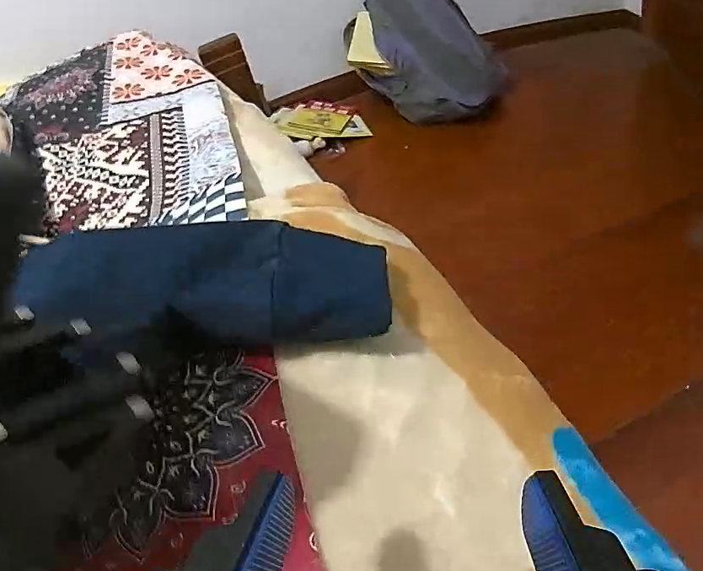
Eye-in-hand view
pixel (x=424, y=218) z distance from camera	1077 millimetres
camera depth of pixel (x=392, y=544)	157 millimetres
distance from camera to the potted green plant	potted green plant not visible
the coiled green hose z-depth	not in frame
